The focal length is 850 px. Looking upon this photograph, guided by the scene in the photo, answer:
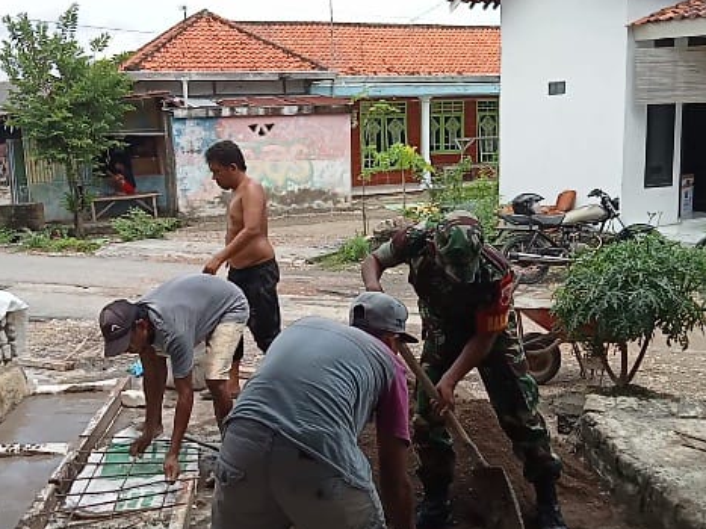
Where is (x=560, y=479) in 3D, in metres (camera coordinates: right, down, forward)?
(1.06, 1.10, 4.39)

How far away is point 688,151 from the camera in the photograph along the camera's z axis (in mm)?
13172

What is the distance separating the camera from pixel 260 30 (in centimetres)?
2346

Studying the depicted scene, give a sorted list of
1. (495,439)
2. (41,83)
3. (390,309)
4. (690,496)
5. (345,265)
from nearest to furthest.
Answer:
(390,309), (690,496), (495,439), (345,265), (41,83)

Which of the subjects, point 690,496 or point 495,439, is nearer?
point 690,496

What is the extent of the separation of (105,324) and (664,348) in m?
5.47

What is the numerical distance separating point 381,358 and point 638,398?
322 cm

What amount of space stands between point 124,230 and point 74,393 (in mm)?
9760

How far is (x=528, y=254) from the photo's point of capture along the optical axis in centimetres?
988

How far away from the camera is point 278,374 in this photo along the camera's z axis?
252 cm

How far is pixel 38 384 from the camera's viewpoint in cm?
652

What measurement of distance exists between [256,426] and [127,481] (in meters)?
2.09

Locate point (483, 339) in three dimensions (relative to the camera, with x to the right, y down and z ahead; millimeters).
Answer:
(540, 311, 3554)

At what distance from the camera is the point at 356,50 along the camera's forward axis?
22.8 m

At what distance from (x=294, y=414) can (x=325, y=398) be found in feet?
0.34

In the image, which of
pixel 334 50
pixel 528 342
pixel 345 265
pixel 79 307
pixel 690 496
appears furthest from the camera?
pixel 334 50

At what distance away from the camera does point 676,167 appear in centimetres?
1231

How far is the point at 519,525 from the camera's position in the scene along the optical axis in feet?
12.3

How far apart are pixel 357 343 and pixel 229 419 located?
0.45m

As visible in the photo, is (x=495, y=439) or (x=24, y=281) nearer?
(x=495, y=439)

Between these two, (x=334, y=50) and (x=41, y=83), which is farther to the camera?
(x=334, y=50)

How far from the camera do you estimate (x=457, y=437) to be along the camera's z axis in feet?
13.8

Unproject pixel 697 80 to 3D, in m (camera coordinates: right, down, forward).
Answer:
(4.70, -2.51, 11.64)
